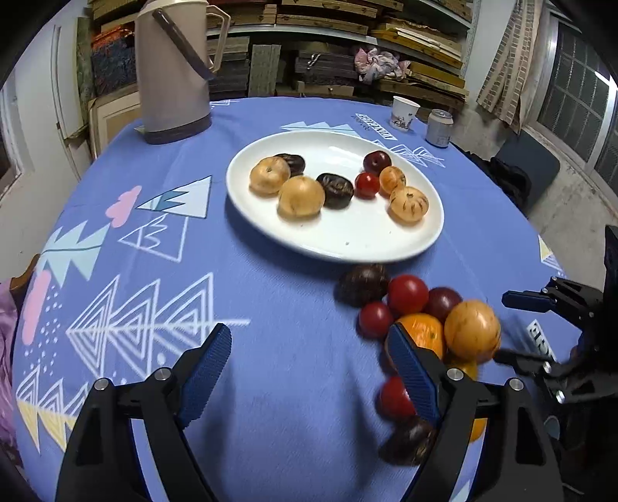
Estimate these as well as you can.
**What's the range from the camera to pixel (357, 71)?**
1051 mm.

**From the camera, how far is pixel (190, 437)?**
113 mm.

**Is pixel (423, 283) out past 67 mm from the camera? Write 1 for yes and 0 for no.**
1

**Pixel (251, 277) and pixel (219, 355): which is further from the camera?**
Pixel (251, 277).

